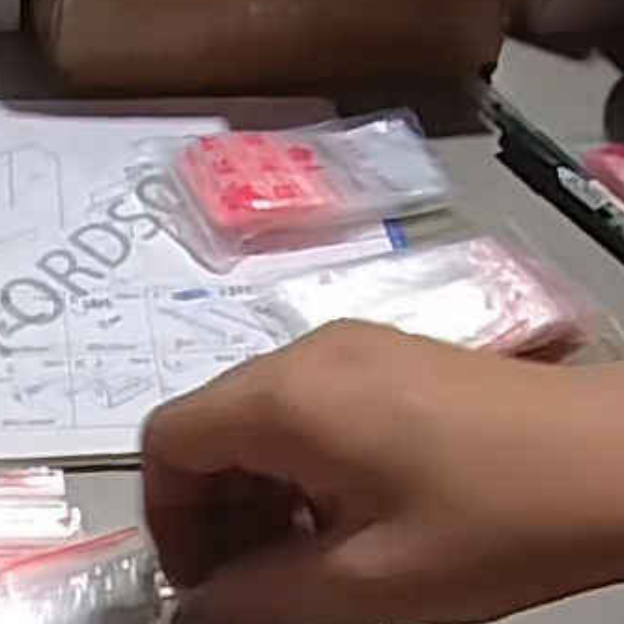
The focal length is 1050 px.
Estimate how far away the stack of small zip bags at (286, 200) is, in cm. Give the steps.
Endpoints: (159, 218), (431, 149)
Physical size ≈ 12.7 cm
Apparent size = √((431 - 159)² + (218 - 149)²) = 281 px
Distance = focal length × physical size / apparent size = 1050 × 12.7 / 281 = 47.5 cm
